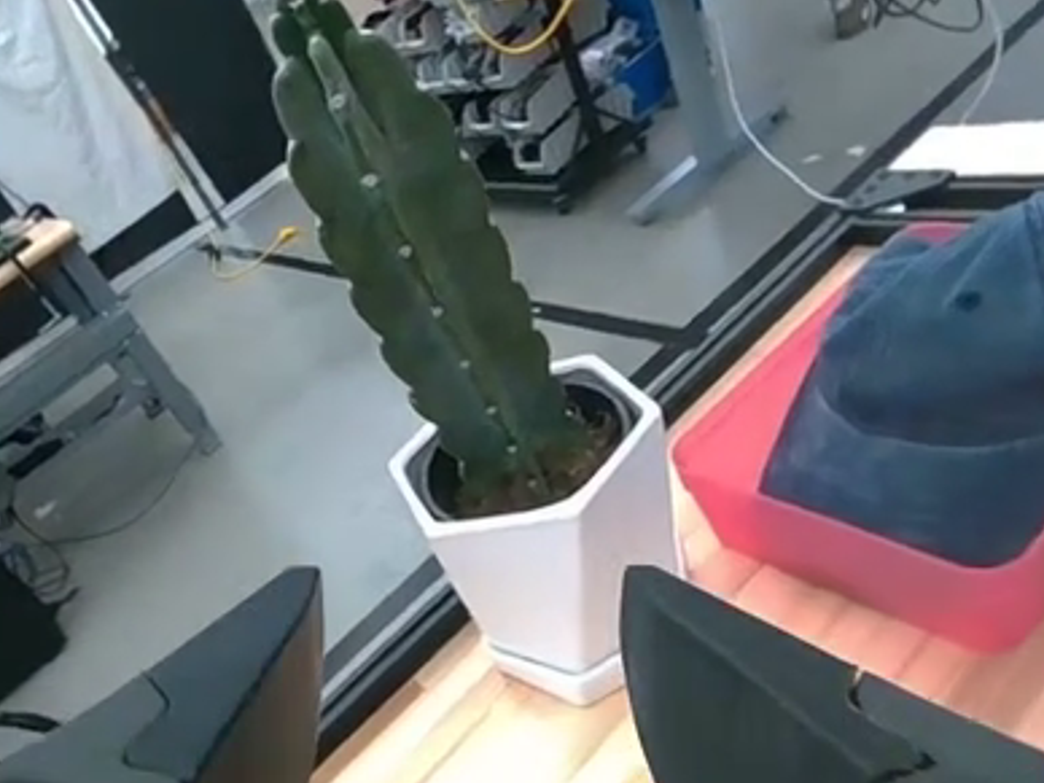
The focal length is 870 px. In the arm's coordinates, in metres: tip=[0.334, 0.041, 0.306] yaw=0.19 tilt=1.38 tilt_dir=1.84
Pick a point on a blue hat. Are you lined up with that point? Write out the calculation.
Blue hat: pixel (1010, 340)
Spot straight below the gripper: below the picture
Error right in the picture ≈ 0.212 m
Error up in the picture ≈ 0.273 m
Picture right, in the arm's axes = (cos(yaw), sin(yaw)) = (cos(0.19), sin(0.19)) = (0.982, 0.189)
Picture up, in the arm's axes = (-sin(yaw), cos(yaw)) = (-0.189, 0.982)
Move = error right × picture right + error up × picture up = 0.212 × (0.982, 0.189) + 0.273 × (-0.189, 0.982) = (0.157, 0.308) m
New position = tip + move = (0.334, 0.041) + (0.157, 0.308) = (0.491, 0.349) m
Length of the move = √(0.157² + 0.308²) = 0.346 m
Lined up (within 0.02 m)? 0.346 ≥ 0.02, so no
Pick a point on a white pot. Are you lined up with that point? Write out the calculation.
White pot: pixel (536, 561)
Spot straight below the gripper: below the picture
Error right in the picture ≈ -0.018 m
Error up in the picture ≈ 0.246 m
Picture right, in the arm's axes = (cos(yaw), sin(yaw)) = (cos(0.19), sin(0.19)) = (0.982, 0.189)
Picture up, in the arm's axes = (-sin(yaw), cos(yaw)) = (-0.189, 0.982)
Move = error right × picture right + error up × picture up = -0.018 × (0.982, 0.189) + 0.246 × (-0.189, 0.982) = (-0.064, 0.238) m
New position = tip + move = (0.334, 0.041) + (-0.064, 0.238) = (0.270, 0.279) m
Length of the move = √((-0.064)² + 0.238²) = 0.246 m
Lined up (within 0.02 m)? 0.246 ≥ 0.02, so no
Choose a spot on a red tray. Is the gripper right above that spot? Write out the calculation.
Red tray: pixel (978, 604)
Spot straight below the gripper: below the picture
Error right in the picture ≈ 0.160 m
Error up in the picture ≈ 0.207 m
Picture right, in the arm's axes = (cos(yaw), sin(yaw)) = (cos(0.19), sin(0.19)) = (0.982, 0.189)
Picture up, in the arm's axes = (-sin(yaw), cos(yaw)) = (-0.189, 0.982)
Move = error right × picture right + error up × picture up = 0.160 × (0.982, 0.189) + 0.207 × (-0.189, 0.982) = (0.118, 0.234) m
New position = tip + move = (0.334, 0.041) + (0.118, 0.234) = (0.452, 0.275) m
Length of the move = √(0.118² + 0.234²) = 0.262 m
Lined up (within 0.02 m)? 0.262 ≥ 0.02, so no
